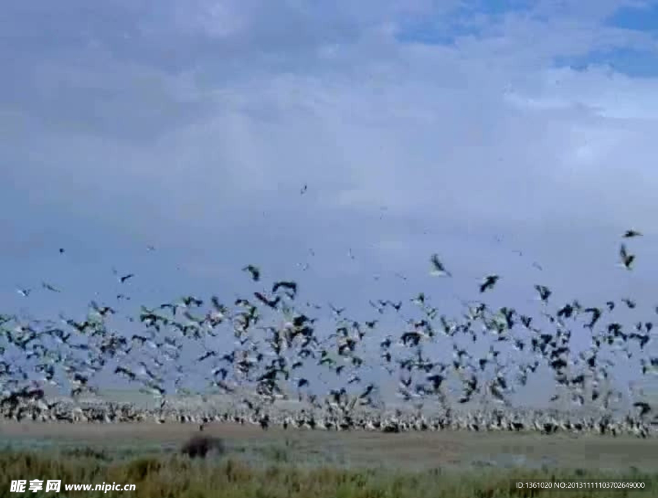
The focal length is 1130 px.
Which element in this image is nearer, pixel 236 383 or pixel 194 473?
pixel 194 473

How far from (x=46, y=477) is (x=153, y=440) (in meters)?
11.3

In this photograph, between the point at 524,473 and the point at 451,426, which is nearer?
the point at 524,473

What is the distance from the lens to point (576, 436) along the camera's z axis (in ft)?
109

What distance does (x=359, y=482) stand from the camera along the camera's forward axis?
2164 centimetres

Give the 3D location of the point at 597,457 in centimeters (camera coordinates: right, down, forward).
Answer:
(690, 534, 2902)

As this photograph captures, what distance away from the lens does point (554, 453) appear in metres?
29.5

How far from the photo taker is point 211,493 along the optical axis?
1914cm

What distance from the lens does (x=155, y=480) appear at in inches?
782

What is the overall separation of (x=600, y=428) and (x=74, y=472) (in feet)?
62.0

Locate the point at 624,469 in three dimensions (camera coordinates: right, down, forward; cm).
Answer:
(690, 514, 2636)

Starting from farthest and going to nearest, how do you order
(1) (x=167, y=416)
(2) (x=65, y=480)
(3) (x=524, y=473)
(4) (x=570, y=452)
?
(1) (x=167, y=416), (4) (x=570, y=452), (3) (x=524, y=473), (2) (x=65, y=480)

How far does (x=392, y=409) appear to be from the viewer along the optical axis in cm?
3875

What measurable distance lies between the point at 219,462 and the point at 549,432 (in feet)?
44.3

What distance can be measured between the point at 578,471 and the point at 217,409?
47.4ft

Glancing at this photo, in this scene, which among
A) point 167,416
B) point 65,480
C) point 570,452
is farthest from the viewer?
point 167,416

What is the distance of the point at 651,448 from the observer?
31.2m

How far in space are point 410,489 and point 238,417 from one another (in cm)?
1466

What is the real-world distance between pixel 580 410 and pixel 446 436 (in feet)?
15.1

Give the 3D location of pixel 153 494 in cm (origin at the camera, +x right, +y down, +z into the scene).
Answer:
(-294, 411, 1894)

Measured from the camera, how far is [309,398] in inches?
1410

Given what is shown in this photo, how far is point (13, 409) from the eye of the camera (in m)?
33.0

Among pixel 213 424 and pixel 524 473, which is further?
pixel 213 424
